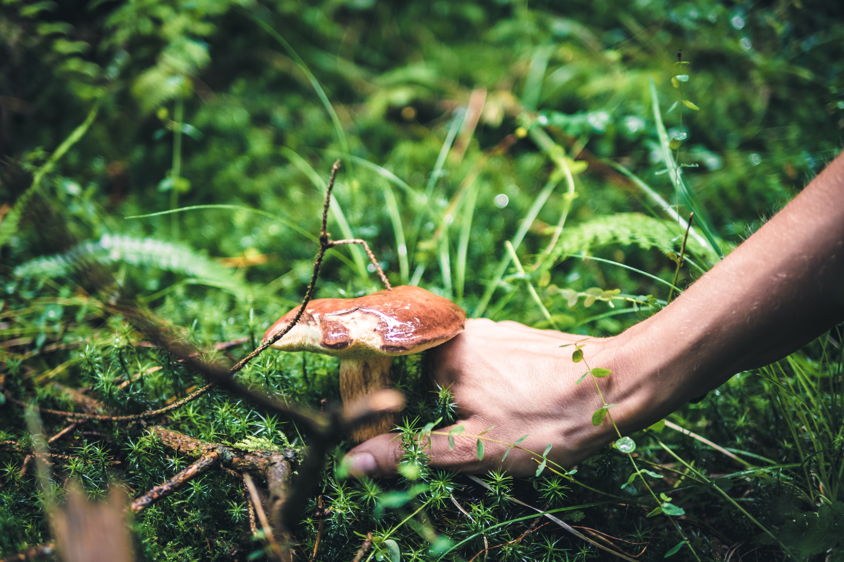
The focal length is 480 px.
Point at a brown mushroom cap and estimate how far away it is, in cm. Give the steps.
Pixel: (371, 323)
Opposite edges: (265, 333), (464, 315)
Apparent span = sqrt((464 - 265)**2 + (333 - 315)**2) = 200 px
True span ~ 9.5 cm
Distance from the camera = focal length * true span / apparent span = 480 * 9.5 / 200 = 22.8 cm
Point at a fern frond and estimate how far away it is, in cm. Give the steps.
Pixel: (136, 258)
Opposite edges: (18, 266), (247, 285)
Apparent span = sqrt((247 - 18)**2 + (285 - 266)**2) = 230 px
True span ~ 18.1 cm
Distance from the camera = focal length * true span / apparent span = 480 * 18.1 / 230 = 37.8 cm
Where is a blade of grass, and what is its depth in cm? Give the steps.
Pixel: (233, 207)
Opposite edges: (123, 217), (317, 239)
Apparent span = sqrt((317 - 123)**2 + (239 - 217)**2) = 195 px
True span ~ 13.4 cm
Distance from the camera = focal length * true span / apparent span = 480 * 13.4 / 195 = 33.0 cm
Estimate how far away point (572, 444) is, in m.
0.24
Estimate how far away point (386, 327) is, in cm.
22.3
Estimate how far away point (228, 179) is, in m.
0.48
